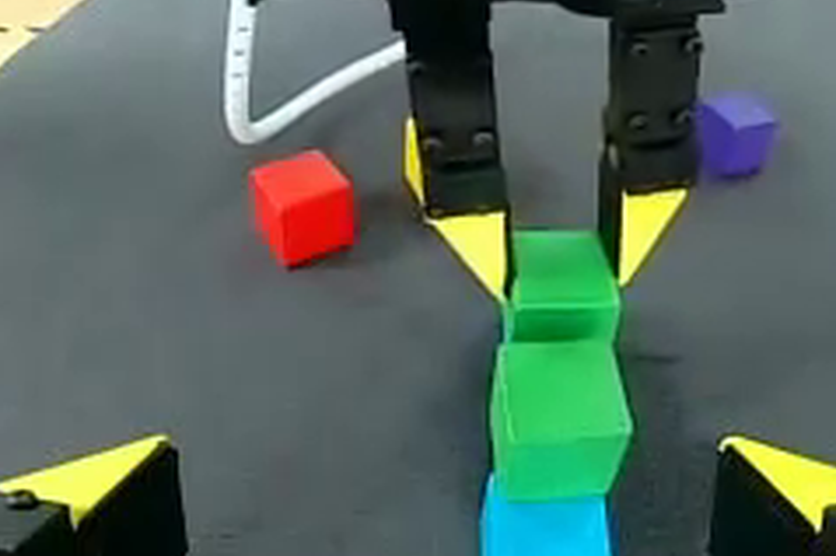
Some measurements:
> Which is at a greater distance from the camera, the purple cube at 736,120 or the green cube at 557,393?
purple cube
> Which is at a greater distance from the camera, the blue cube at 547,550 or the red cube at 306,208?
red cube
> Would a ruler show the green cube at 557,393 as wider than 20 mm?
Yes.
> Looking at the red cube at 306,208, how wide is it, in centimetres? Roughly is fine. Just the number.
4
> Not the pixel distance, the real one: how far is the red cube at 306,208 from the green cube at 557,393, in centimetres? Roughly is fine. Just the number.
14
